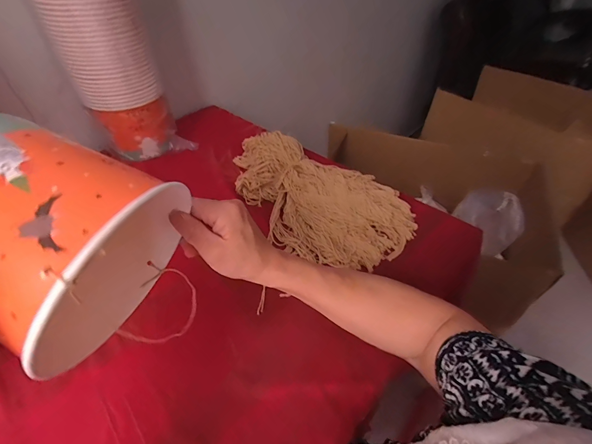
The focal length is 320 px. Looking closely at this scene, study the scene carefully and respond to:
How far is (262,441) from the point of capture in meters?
0.348

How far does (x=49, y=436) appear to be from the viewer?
1.152 feet

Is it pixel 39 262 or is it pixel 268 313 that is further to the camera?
pixel 268 313

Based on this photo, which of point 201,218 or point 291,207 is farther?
point 291,207

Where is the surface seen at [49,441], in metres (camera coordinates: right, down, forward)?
(-0.272, 0.242, 0.348)

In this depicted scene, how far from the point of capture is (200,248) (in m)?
0.305

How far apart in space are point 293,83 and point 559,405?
1.089 m

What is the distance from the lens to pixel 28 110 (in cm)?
65.1

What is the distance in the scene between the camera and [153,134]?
0.720 metres

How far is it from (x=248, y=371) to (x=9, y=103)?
0.695 metres

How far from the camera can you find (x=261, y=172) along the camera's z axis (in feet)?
2.073

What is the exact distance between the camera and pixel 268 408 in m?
0.372

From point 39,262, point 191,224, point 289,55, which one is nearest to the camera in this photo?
point 39,262

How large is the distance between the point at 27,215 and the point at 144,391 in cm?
28.6

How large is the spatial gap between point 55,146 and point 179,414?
1.025 feet

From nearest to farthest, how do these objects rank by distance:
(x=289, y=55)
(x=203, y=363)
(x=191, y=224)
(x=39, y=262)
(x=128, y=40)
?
1. (x=39, y=262)
2. (x=191, y=224)
3. (x=203, y=363)
4. (x=128, y=40)
5. (x=289, y=55)

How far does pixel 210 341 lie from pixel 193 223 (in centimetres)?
19.4

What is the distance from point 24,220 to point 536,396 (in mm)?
364

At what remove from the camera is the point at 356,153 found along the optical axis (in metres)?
1.249

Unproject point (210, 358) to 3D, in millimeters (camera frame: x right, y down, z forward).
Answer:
(-111, 176, 408)

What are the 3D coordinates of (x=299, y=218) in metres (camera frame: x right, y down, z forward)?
(0.006, -0.006, 0.583)

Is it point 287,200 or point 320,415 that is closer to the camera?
point 320,415

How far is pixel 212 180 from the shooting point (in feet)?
2.282
